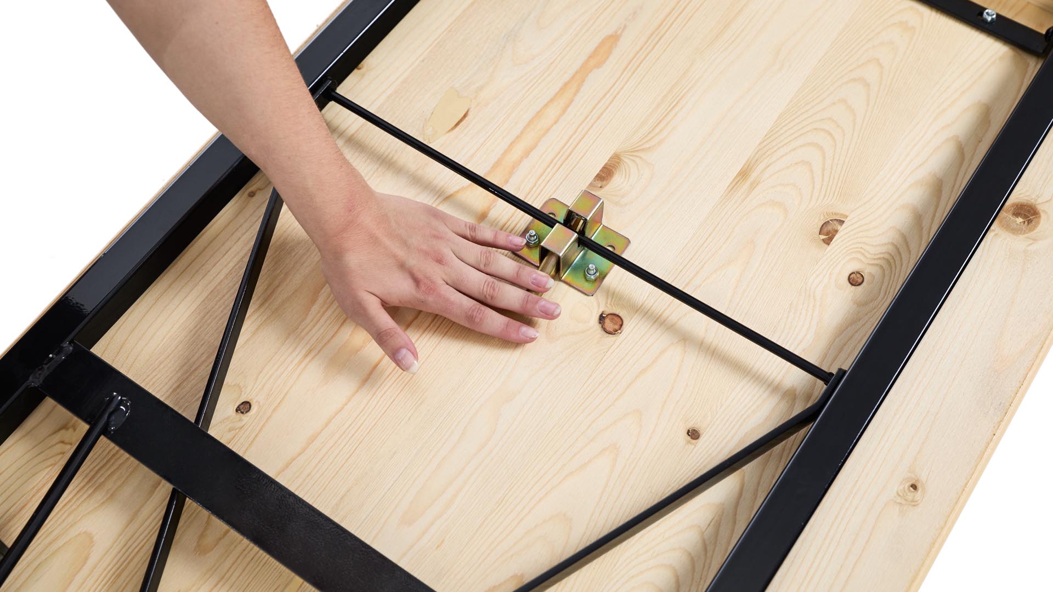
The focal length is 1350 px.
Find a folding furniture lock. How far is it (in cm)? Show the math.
Position in the image: (566, 244)
Endpoints: (541, 205), (605, 277)
Size in pixels = √((605 - 541)² + (277 - 205)²) = 96 px
True size ≈ 6.3 cm
Distance from the camera = focal length · true size / size in pixels = 1350 · 6.3 / 96 = 88.6 cm
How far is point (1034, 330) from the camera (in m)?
0.856
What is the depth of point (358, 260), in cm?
83.9
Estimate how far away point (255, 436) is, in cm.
83.0
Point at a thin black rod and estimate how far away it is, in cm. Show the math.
Position in the image: (586, 242)
Endpoints: (329, 94), (830, 376)
Size in pixels = √((830 - 329)² + (376 - 94)²) = 575 px
True size ≈ 36.4 cm
Distance from the camera = focal length · true size / size in pixels = 1350 · 36.4 / 575 = 85.5 cm
